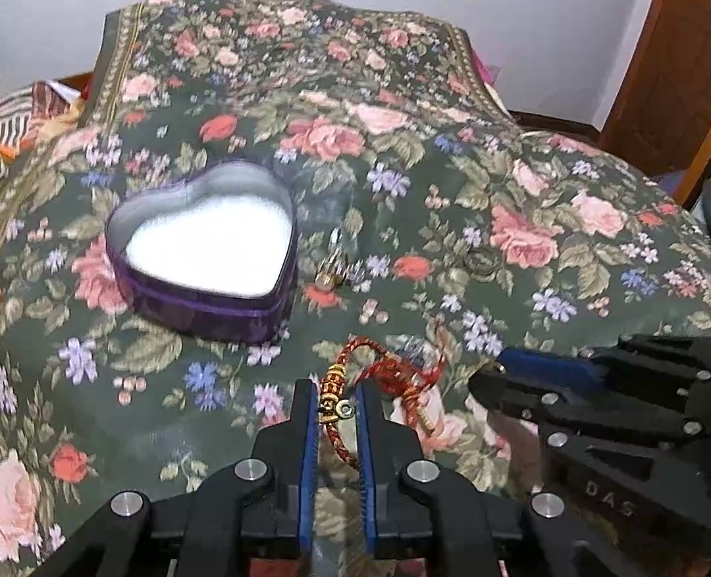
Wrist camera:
Of the pair the spot at pixel (x=463, y=250) and the spot at pixel (x=611, y=160), the one farther out is the spot at pixel (x=611, y=160).
Measured from the camera, the spot at pixel (x=206, y=294) is 6.3 in away.
Of the two, the spot at pixel (x=68, y=417) and the spot at pixel (x=526, y=18), the farther is the spot at pixel (x=526, y=18).
Of the two, the spot at pixel (x=534, y=354) and the spot at pixel (x=319, y=300), the one nearest the camera is the spot at pixel (x=534, y=354).
The Euclidean distance from the spot at pixel (x=319, y=300) to the spot at pixel (x=68, y=417) measures 5.4 in.
